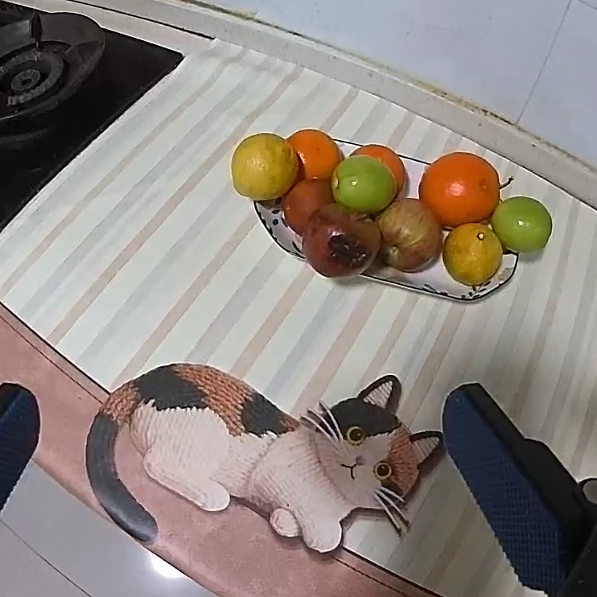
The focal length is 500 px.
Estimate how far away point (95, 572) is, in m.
0.935
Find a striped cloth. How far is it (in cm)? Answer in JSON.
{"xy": [138, 264], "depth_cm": 48.4}
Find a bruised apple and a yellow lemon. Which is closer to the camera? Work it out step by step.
Bruised apple: at (339, 242), depth ≈ 39.0 cm
Yellow lemon: at (264, 162), depth ≈ 43.8 cm
Compare the depths: 39.0 < 43.8
Closer: bruised apple
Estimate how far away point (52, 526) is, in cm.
99.3
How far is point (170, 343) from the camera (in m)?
0.438
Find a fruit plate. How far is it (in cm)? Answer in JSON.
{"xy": [434, 282], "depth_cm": 44.7}
